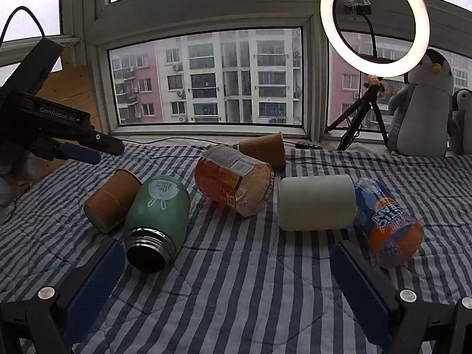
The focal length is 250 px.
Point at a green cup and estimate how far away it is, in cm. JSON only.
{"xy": [159, 214], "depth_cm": 27.3}
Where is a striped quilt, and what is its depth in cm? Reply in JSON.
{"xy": [246, 325], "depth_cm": 20.0}
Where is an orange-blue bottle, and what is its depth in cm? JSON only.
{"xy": [392, 232], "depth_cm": 21.3}
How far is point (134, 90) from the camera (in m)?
0.795
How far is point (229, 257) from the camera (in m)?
0.287
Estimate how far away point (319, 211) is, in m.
0.292
